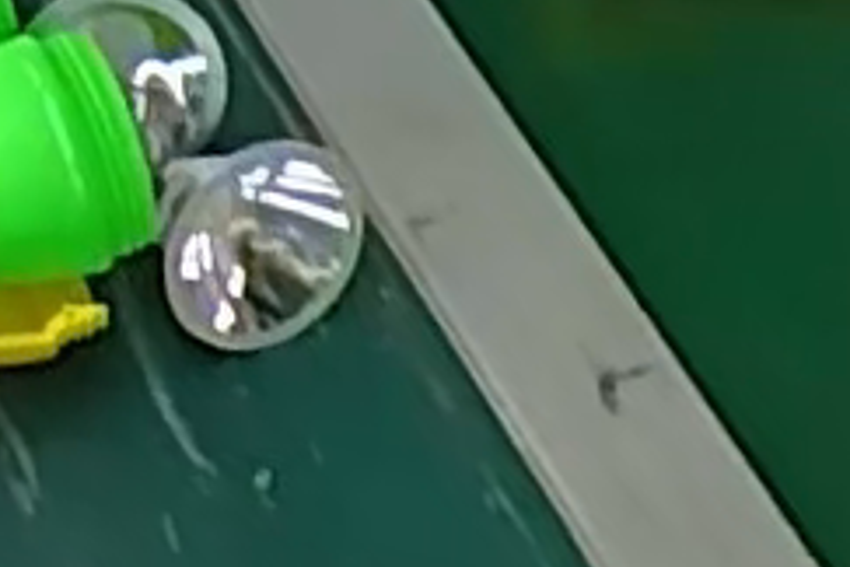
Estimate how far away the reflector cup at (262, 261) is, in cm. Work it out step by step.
Endpoints: (259, 142), (259, 353)
True size ≈ 4.2 cm
Size in pixels = 353 − 142 = 211 px
Focal length ≈ 2130 px
Depth = focal length × true size ÷ size in pixels = 2130 × 4.2 ÷ 211 = 42.4 cm
